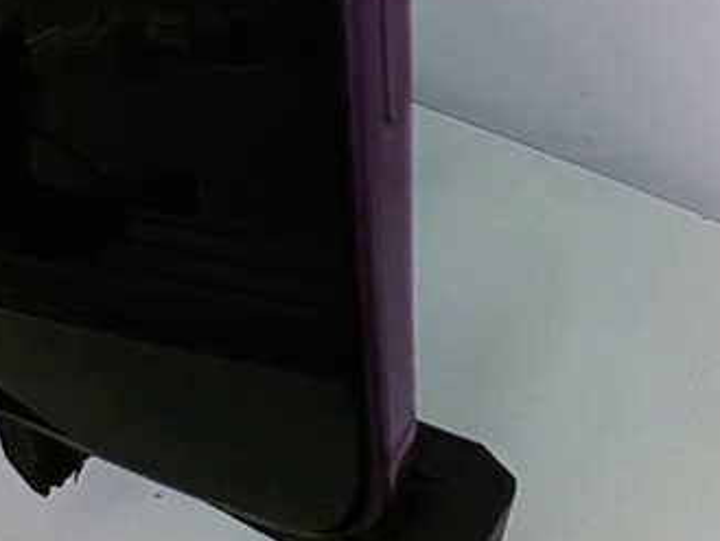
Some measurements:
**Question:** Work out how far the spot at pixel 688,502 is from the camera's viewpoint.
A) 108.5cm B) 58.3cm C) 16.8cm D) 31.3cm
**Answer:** D

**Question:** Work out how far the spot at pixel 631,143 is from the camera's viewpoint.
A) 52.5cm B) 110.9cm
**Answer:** A

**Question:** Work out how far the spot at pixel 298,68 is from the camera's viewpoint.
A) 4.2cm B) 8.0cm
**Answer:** A

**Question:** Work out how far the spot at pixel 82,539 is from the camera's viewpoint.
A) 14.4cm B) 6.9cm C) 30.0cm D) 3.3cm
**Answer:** C

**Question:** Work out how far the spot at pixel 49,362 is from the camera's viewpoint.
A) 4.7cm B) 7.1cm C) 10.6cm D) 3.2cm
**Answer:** B

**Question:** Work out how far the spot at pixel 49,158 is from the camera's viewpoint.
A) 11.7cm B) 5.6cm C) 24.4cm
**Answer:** B

